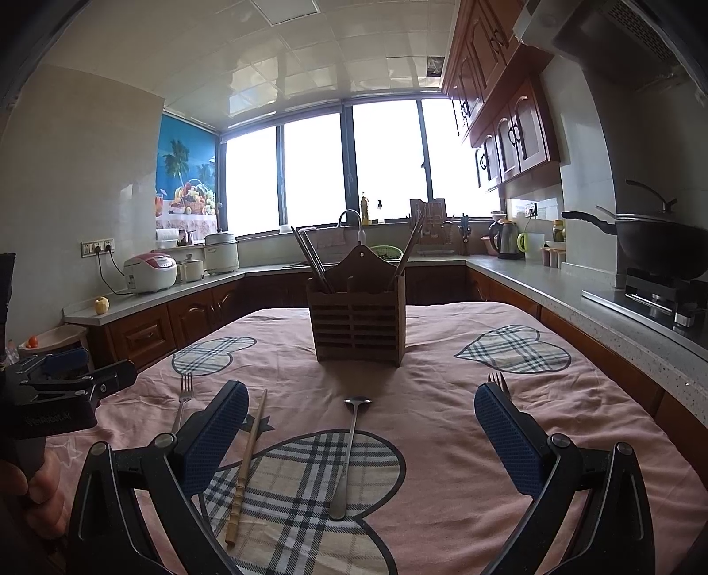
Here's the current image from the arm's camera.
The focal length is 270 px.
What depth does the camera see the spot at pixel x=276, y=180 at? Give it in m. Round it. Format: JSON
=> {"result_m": 2.7}
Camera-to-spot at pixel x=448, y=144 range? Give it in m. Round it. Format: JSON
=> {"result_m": 2.4}
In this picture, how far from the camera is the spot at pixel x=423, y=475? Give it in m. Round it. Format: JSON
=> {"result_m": 0.2}
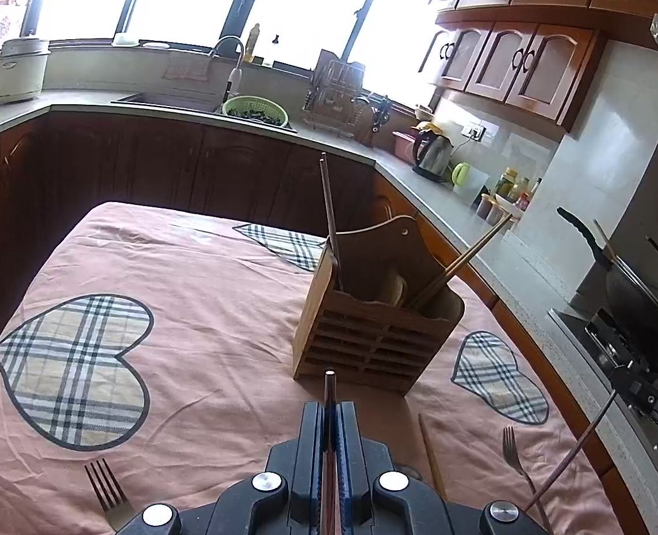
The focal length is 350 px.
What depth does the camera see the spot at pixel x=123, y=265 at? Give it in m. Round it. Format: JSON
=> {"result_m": 0.5}
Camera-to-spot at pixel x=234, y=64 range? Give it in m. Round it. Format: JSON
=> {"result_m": 1.8}
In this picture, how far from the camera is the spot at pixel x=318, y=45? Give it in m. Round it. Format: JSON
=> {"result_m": 2.2}
